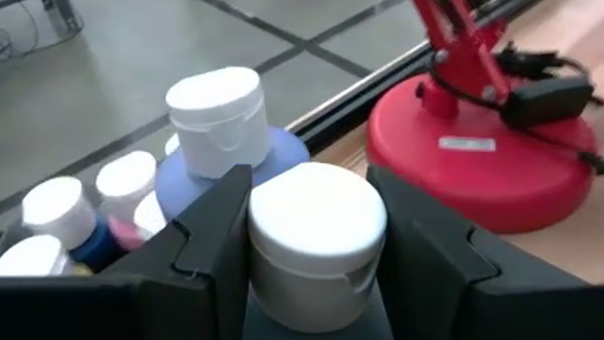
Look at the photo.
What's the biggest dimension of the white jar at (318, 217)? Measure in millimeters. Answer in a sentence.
The estimate for the length of the white jar at (318, 217) is 32 mm.
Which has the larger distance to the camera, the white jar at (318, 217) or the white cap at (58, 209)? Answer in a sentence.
Of the white jar at (318, 217) and the white cap at (58, 209), the more remote from the camera is the white cap.
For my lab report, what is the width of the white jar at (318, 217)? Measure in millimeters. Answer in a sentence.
A grasp on the white jar at (318, 217) requires a jaw opening of about 23 mm.
